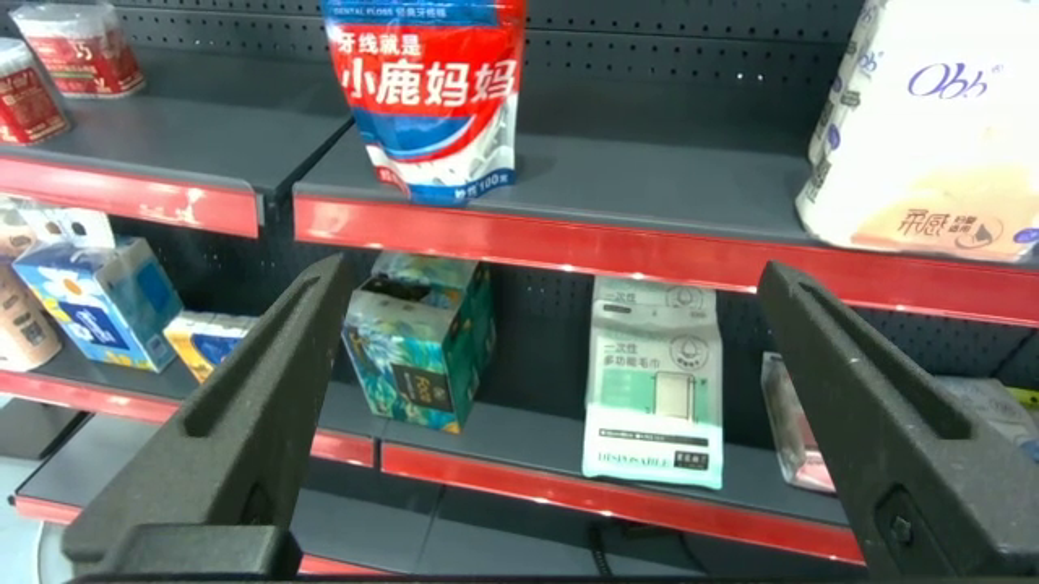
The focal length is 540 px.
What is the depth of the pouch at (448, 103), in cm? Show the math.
True span ~ 12.4 cm
Edge pixels: (348, 103), (517, 103)
Span in the image = 517 - 348 = 169 px
Distance = focal length * true span / span in the image = 540 * 12.4 / 169 = 39.6 cm
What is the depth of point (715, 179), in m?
0.45
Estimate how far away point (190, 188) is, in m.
0.43
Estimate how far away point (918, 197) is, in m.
0.35
